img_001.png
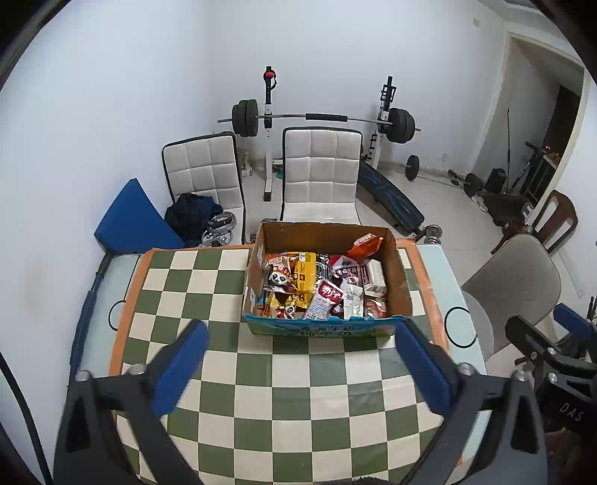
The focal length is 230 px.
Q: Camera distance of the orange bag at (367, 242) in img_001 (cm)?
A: 54.4 centimeters.
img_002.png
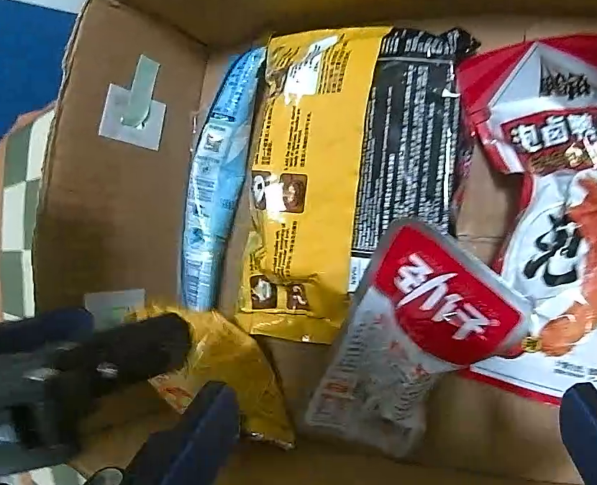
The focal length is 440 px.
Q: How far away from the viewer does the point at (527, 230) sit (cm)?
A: 16.7 centimeters.
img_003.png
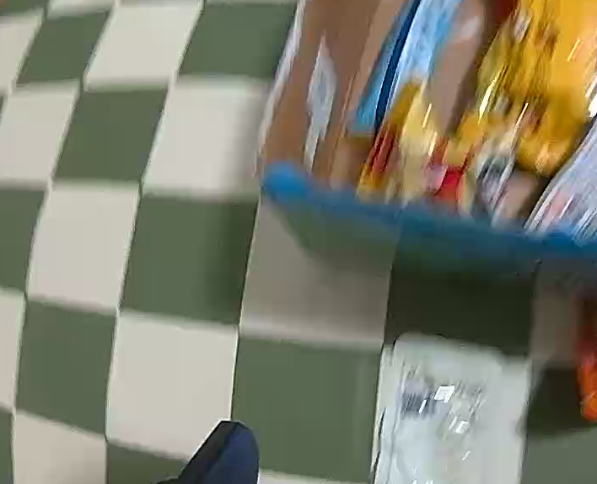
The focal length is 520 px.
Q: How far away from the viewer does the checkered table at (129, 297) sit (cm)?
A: 30.2 centimeters.
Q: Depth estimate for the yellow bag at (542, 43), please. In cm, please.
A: 24.6 centimeters.
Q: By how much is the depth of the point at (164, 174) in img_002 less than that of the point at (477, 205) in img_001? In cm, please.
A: 186.0 centimeters.
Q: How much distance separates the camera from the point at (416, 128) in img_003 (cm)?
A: 24.7 centimeters.
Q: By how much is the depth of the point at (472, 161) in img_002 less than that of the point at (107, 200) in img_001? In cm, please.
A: 40.3 centimeters.
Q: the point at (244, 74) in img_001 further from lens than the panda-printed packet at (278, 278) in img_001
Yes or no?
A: Yes.
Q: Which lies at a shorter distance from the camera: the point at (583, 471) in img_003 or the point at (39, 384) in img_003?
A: The point at (583, 471) in img_003.
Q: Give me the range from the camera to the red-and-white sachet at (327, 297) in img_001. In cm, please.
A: 52.1 centimeters.
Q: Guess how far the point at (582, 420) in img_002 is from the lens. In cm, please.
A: 8.4 centimeters.
